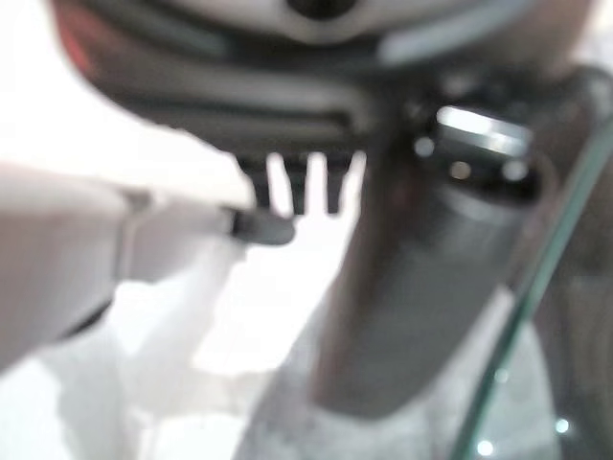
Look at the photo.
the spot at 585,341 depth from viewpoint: 18 cm
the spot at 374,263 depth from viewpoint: 7 cm
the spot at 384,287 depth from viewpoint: 7 cm
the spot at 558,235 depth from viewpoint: 18 cm
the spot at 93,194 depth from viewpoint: 13 cm
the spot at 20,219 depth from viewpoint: 9 cm
